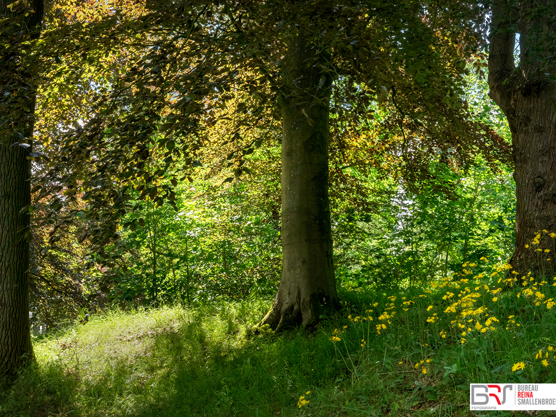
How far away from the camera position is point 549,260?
473 cm

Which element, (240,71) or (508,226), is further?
(508,226)

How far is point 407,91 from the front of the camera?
686 cm

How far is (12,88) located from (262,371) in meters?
4.06

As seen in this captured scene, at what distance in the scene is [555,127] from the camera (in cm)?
500

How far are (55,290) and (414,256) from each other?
7470 millimetres

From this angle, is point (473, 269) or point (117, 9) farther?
point (473, 269)

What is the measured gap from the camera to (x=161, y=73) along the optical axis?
188 inches

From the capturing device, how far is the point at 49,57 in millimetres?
5299

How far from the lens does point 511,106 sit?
5361 mm

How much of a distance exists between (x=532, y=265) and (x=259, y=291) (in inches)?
205

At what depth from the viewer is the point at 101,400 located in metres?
5.21

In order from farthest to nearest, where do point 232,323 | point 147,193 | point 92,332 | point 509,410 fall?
point 92,332 → point 232,323 → point 147,193 → point 509,410

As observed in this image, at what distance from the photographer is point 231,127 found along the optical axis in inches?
318

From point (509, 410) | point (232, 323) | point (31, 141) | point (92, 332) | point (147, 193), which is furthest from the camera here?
point (92, 332)

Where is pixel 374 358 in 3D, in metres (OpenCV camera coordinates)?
(0.89, 1.39, 4.10)

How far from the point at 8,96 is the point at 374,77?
3.87 meters

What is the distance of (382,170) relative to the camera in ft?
28.4

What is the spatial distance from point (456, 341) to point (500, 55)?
3.73 m

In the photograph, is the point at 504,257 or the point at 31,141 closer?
the point at 31,141

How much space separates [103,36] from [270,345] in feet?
13.9

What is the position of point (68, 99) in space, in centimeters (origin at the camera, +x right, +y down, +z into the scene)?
(-345, -181, 731)

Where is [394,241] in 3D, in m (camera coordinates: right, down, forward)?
(2.56, 0.73, 9.70)
